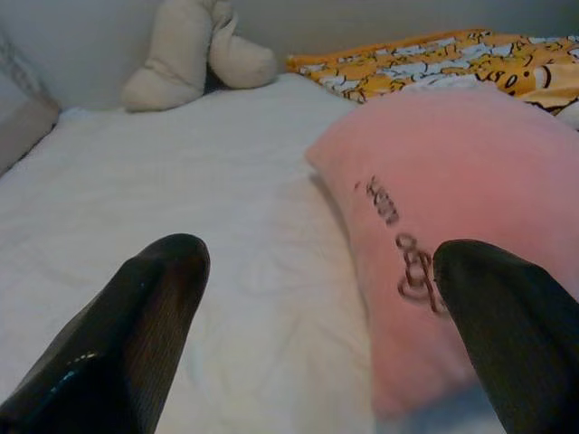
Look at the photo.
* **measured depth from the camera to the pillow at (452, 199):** 0.259 m
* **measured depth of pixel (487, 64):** 0.992 m
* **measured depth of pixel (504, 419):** 0.076 m
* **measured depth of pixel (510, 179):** 0.253 m
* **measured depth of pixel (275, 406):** 0.279 m
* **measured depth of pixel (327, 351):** 0.311 m
